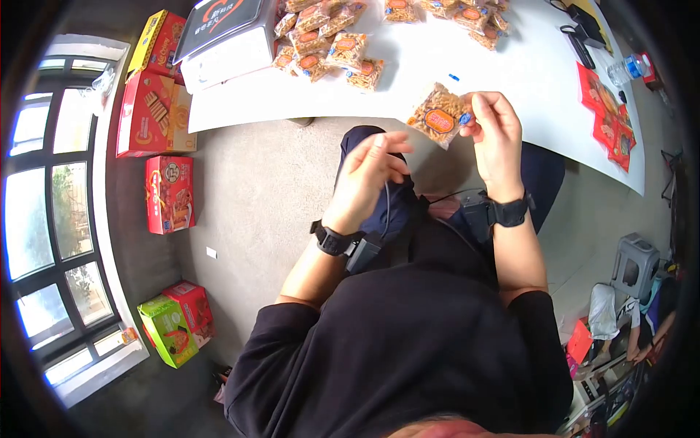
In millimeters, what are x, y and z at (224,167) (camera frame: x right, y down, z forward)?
(-663, -246, 1048)

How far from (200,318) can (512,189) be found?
1740 mm

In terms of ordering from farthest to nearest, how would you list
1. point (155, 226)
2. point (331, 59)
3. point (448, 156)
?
point (155, 226) → point (448, 156) → point (331, 59)

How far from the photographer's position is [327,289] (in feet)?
1.077

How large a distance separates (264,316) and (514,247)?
36.1 cm

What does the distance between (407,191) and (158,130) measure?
1.194 m

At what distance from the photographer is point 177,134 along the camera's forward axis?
932 millimetres

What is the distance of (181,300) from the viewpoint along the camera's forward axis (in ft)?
3.446

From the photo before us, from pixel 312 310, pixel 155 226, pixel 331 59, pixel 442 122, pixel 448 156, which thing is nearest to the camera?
pixel 442 122

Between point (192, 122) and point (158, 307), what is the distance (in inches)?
44.95

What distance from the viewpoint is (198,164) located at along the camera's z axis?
1.096m

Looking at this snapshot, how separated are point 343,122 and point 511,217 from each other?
2.588 feet

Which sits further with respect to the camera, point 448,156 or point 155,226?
point 155,226

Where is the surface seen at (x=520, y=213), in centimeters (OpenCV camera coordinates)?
(21.9, -0.1, 22.4)

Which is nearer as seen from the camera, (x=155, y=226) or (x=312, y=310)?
(x=312, y=310)

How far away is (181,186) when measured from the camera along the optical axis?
1.040m

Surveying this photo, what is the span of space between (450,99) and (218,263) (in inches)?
53.76

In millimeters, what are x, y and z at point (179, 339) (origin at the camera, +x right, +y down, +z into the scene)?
(-1056, 786, 927)

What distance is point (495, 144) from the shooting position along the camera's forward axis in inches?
8.12

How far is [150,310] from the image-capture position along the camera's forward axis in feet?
2.759

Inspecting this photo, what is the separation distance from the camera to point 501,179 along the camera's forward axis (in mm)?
222

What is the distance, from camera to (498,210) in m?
0.246
